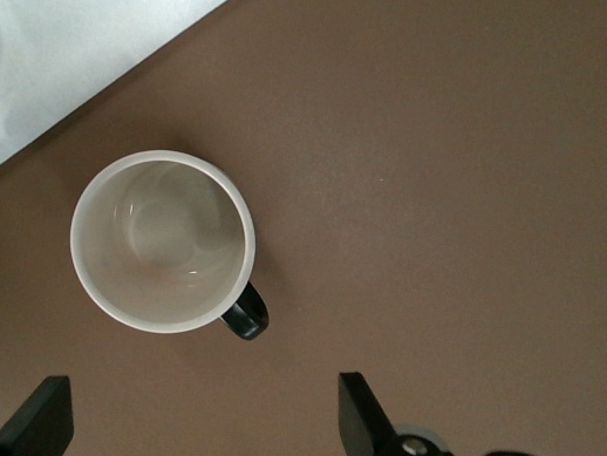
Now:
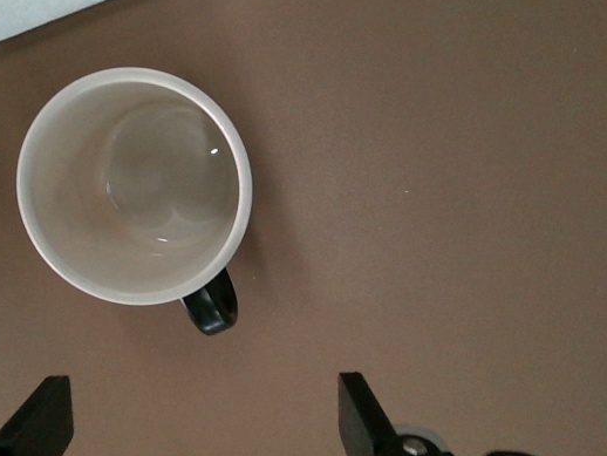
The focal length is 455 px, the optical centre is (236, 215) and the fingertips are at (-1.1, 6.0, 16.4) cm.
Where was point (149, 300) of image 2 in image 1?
[195, 324]
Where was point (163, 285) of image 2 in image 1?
[203, 309]
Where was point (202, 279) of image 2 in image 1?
[232, 296]
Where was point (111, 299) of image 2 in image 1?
[166, 331]
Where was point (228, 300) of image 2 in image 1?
[258, 307]
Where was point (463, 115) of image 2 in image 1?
[411, 105]
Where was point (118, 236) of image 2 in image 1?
[157, 279]
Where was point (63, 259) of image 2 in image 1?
[121, 309]
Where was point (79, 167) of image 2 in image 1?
[111, 234]
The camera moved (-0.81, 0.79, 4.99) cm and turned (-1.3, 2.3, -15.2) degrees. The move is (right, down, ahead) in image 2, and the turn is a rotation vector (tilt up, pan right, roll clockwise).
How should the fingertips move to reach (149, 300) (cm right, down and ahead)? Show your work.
Match in image 1: (195, 324)
Lens distortion: small
Corrected for the turn = (195, 324) rotated by (1.3, -2.3, 15.2) degrees = (151, 297)
Disparity in y = 297 - 300 = -3 px, too small to triangulate
Depth ~ 18.5 cm
Right of the camera = (x - centre x) * depth / focal length = (149 - 236) * 18.5 / 455 = -3.5 cm
Down from the camera = (y - centre y) * depth / focal length = (300 - 215) * 18.5 / 455 = 3.5 cm
From the fingertips = (right, down, depth) - fingertips = (-3.5, 3.5, 18.5) - (-1.1, 6.0, 16.4) = (-2.4, -2.5, 2.1) cm
Is that point where the fingertips would close? no
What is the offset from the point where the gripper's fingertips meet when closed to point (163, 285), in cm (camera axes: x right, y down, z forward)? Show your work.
Match in image 1: (203, 309)
Lens distortion: small
Corrected for the turn = (203, 309) rotated by (1.3, -2.3, 15.2) degrees = (163, 284)
Disparity in y = 284 - 285 = -1 px, too small to triangulate
Depth ~ 19.3 cm
Right of the camera = (x - centre x) * depth / focal length = (163 - 236) * 19.3 / 455 = -3.1 cm
Down from the camera = (y - centre y) * depth / focal length = (285 - 215) * 19.3 / 455 = 3.0 cm
From the fingertips = (right, down, depth) - fingertips = (-3.1, 3.0, 19.3) - (-1.1, 6.0, 16.4) = (-2.0, -3.0, 2.9) cm
Is that point where the fingertips would close? no
